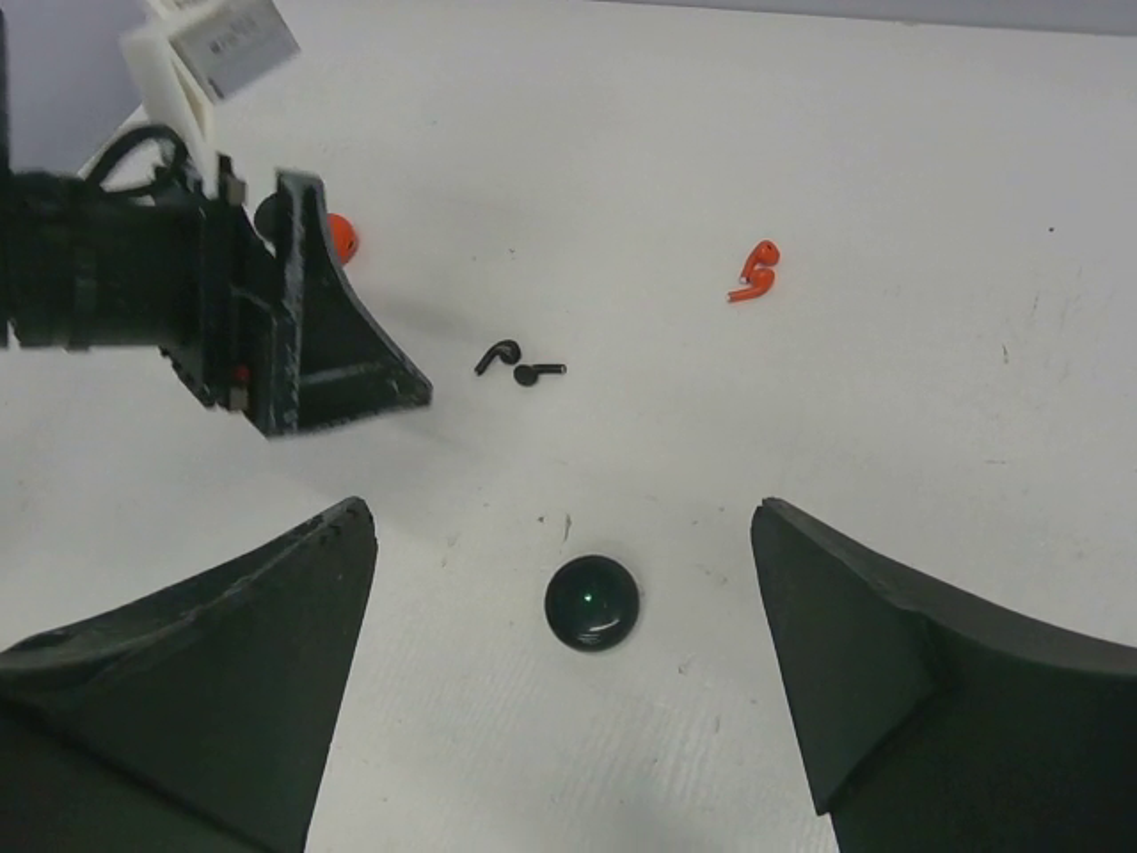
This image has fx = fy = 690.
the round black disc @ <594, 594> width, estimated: 4.7 cm.
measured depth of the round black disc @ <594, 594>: 34.9 cm.
